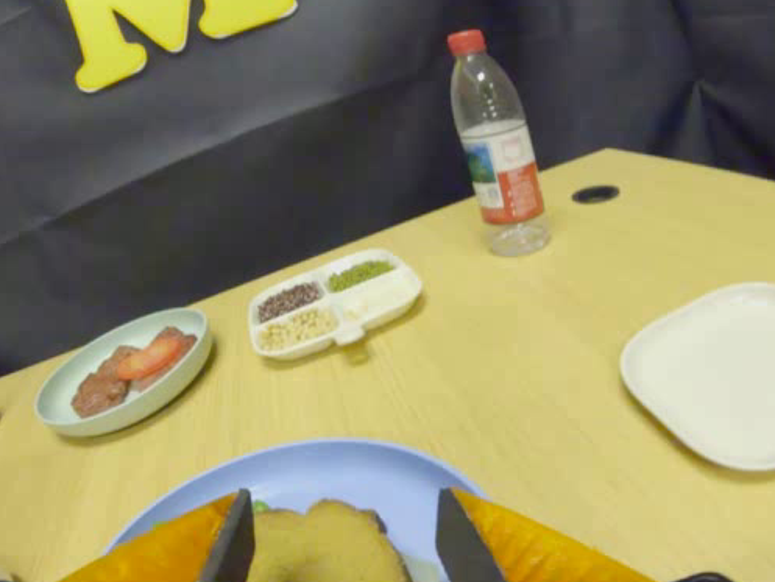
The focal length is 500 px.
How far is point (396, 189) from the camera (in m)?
0.785
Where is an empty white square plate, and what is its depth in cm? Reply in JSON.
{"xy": [761, 375], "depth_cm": 19.7}
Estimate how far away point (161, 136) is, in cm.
67.6
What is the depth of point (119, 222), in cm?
69.6
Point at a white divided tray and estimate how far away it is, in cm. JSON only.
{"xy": [406, 297], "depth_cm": 44.4}
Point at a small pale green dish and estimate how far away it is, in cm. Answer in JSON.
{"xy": [56, 393], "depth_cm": 44.8}
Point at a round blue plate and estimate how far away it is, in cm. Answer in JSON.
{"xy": [343, 475], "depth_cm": 24.7}
